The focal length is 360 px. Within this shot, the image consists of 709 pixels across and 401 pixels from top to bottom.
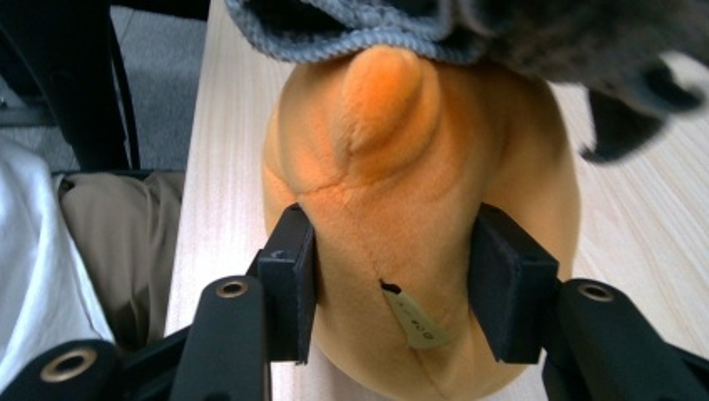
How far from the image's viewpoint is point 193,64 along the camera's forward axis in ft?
4.26

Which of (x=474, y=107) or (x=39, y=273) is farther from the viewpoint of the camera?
(x=39, y=273)

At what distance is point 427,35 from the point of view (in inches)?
2.62

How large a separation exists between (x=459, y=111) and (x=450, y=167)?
12 mm

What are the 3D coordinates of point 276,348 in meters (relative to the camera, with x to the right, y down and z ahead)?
(-0.016, 0.031, 0.076)

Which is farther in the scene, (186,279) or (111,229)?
(111,229)

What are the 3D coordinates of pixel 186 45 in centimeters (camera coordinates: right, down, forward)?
(-63.0, -58.0, 135.5)

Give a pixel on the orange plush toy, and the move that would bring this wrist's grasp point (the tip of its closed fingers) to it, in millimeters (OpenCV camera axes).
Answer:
(402, 167), offset (1, -13, -38)

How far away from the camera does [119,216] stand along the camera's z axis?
0.27 m

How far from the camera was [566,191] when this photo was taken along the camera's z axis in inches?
4.10

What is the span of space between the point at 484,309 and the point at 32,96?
1.45 meters

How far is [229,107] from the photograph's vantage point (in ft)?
0.81

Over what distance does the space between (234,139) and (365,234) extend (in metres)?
0.18

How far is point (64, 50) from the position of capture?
1.090 ft

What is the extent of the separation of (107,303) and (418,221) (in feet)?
0.84

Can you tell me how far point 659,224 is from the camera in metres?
0.23

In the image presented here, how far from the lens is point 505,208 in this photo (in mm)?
95

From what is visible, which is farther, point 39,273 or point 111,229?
point 111,229
